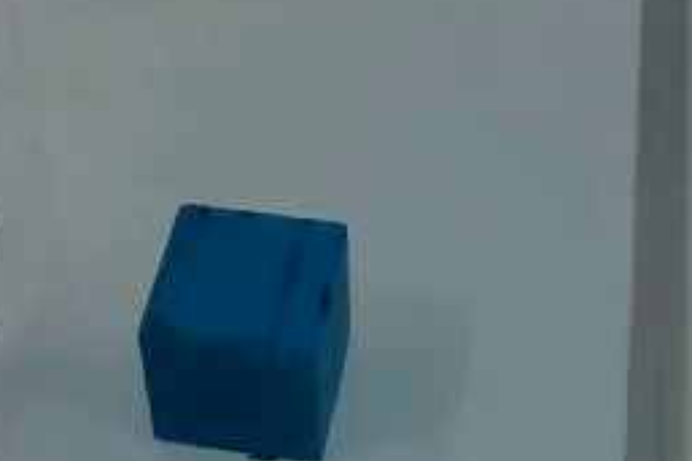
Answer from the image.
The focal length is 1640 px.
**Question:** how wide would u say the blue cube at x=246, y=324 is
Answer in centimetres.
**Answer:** 5.8

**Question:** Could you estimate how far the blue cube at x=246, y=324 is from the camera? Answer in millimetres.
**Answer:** 432

